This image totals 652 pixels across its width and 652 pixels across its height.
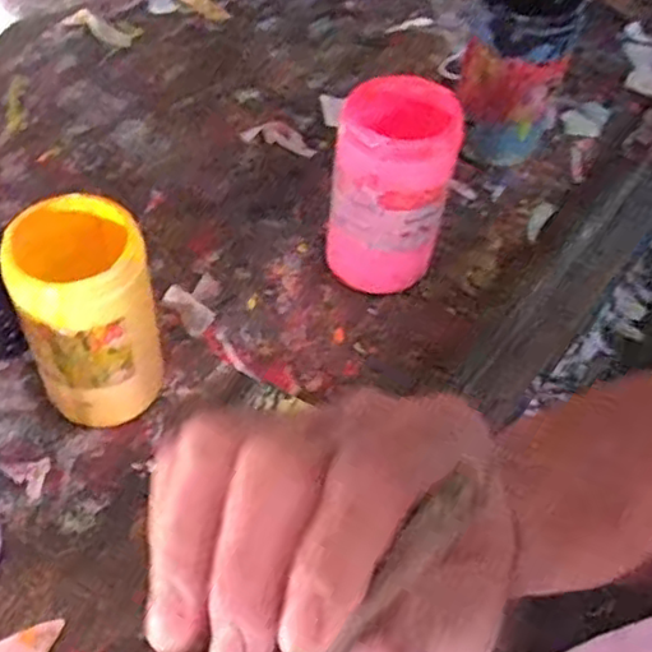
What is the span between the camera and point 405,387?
67.9cm

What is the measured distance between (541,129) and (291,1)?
1.233ft

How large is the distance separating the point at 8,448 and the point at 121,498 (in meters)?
0.100

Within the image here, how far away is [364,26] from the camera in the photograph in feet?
3.250

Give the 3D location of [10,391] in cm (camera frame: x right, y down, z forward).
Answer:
(-25.8, 5.3, 62.3)

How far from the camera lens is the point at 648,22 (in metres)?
0.976

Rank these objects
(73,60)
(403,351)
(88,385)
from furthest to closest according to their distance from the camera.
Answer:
(73,60)
(403,351)
(88,385)

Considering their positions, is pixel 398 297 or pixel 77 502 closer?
pixel 77 502

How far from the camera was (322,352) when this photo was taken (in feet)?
2.221

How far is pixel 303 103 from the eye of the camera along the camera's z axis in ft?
2.912

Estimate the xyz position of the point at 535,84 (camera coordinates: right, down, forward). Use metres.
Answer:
(0.197, -0.229, 0.777)

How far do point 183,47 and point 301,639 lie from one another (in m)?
0.875

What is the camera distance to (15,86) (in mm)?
865

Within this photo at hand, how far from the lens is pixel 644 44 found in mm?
975

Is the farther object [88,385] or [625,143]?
[625,143]

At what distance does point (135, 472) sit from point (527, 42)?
514 mm

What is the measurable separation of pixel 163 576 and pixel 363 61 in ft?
2.638

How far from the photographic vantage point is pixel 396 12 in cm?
98.7

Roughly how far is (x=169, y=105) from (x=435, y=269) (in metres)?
0.369

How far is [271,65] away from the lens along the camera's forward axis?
919 millimetres

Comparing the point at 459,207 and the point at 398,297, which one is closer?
the point at 398,297

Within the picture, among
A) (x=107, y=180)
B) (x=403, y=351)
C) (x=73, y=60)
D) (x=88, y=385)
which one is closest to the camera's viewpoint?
(x=88, y=385)

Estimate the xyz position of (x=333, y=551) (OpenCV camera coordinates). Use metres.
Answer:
(0.002, 0.054, 0.187)
